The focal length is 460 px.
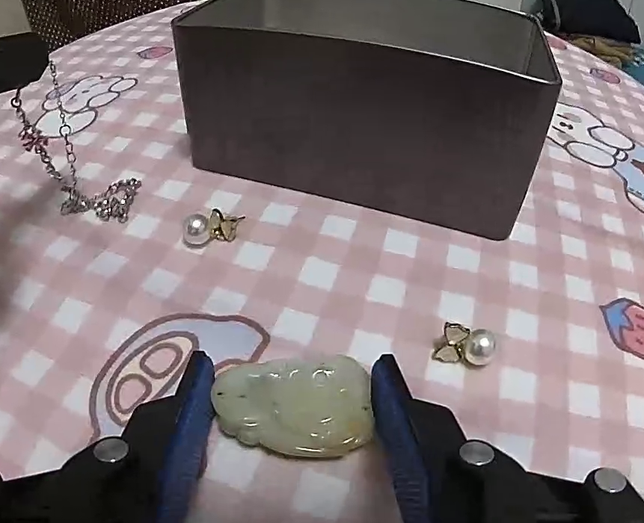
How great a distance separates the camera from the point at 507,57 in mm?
203

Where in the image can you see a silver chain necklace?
(63, 145)

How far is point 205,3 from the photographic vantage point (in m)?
0.17

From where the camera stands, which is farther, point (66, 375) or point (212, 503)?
point (66, 375)

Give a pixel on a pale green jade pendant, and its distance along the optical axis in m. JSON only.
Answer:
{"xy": [295, 418], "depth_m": 0.116}

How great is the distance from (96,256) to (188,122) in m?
0.07

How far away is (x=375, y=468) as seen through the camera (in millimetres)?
113

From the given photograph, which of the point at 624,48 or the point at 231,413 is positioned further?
the point at 624,48

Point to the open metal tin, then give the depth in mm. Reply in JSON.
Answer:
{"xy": [367, 93], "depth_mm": 149}

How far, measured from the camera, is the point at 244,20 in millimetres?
205

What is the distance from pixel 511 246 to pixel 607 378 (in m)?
0.07

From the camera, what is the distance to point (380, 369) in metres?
0.12

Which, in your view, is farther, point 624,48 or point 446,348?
point 624,48

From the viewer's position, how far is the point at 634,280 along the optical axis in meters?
0.16

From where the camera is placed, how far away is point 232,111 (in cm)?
17.2

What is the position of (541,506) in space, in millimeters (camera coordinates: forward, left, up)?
(68, -40, -44)

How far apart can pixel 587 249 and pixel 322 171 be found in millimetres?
117

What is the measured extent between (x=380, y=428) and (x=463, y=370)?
3.8cm

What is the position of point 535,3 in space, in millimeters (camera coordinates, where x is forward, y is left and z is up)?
(1192, -699, 811)

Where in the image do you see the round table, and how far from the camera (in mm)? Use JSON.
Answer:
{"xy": [624, 250], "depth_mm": 174}

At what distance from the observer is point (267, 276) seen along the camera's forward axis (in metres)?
0.16
